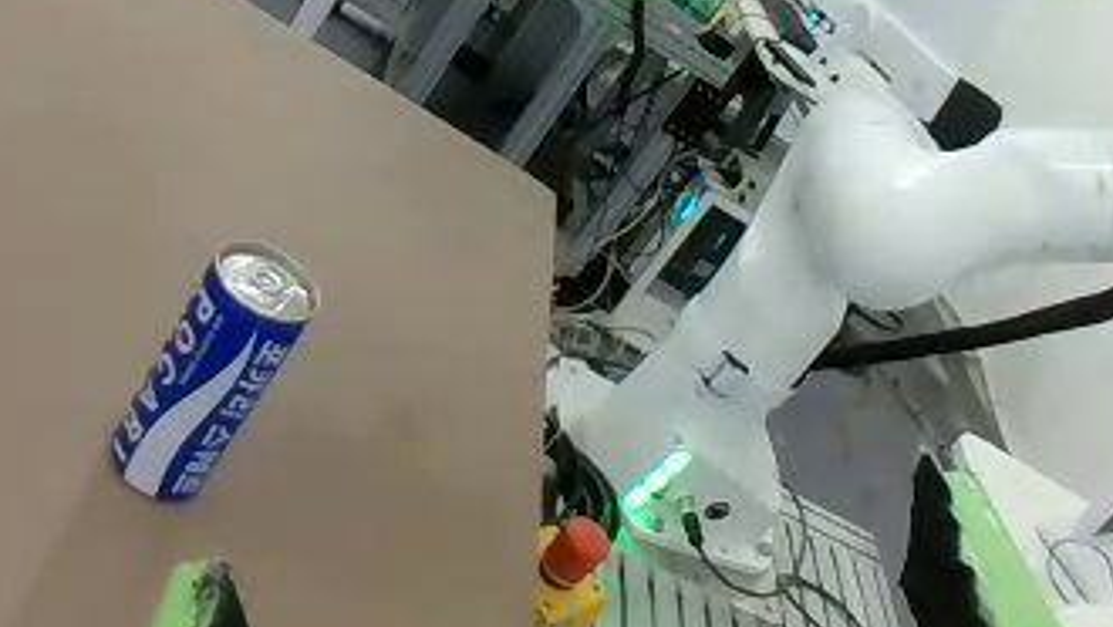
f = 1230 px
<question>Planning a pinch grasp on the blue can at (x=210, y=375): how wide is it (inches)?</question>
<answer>My estimate is 1.9in.</answer>
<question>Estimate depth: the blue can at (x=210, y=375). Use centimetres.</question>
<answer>Close to 53.1cm.</answer>
